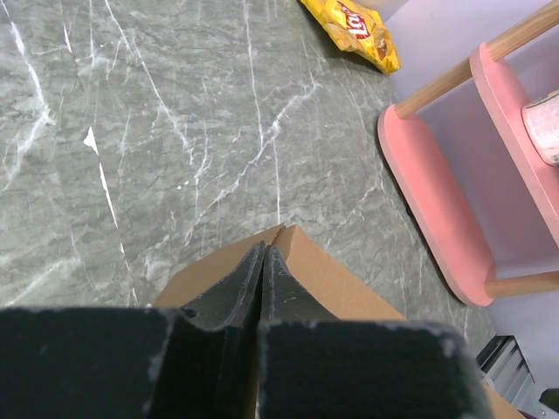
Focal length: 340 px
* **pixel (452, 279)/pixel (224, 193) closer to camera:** pixel (224, 193)
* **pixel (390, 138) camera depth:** 58.0 cm
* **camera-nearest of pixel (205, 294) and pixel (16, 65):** pixel (205, 294)
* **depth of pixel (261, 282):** 10.5 cm
